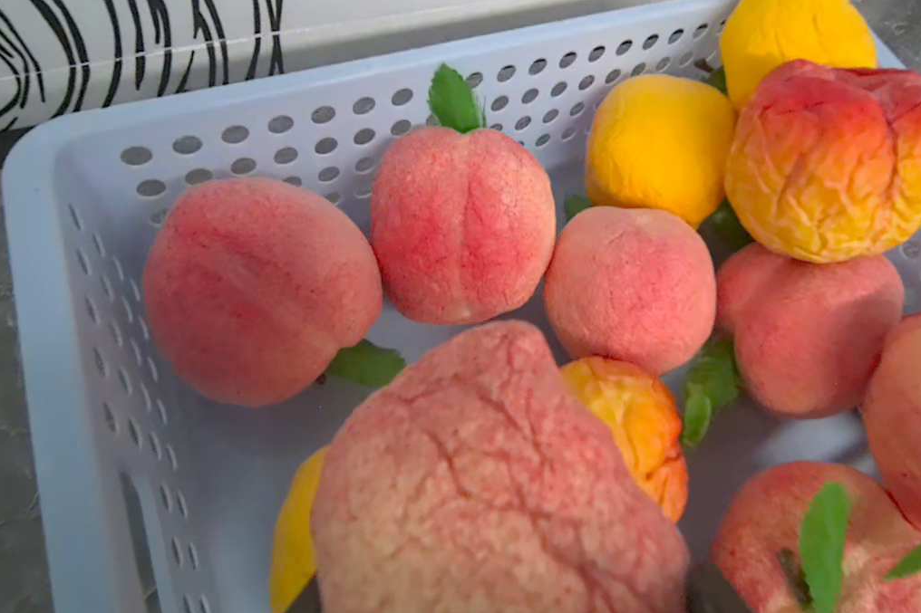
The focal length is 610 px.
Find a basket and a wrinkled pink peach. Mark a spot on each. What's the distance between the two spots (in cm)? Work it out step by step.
Basket: at (148, 489), depth ≈ 16.6 cm
Wrinkled pink peach: at (262, 277), depth ≈ 18.2 cm
Difference in the image plane ≈ 5.8 cm
Depth difference = 18.2 − 16.6 = 1.6 cm
Distance = √(difference in the image plane² + depth difference²) = √(5.8² + 1.6²) = 6.0 cm
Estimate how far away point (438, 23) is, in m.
0.358
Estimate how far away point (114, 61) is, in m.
0.289
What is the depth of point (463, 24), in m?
0.368
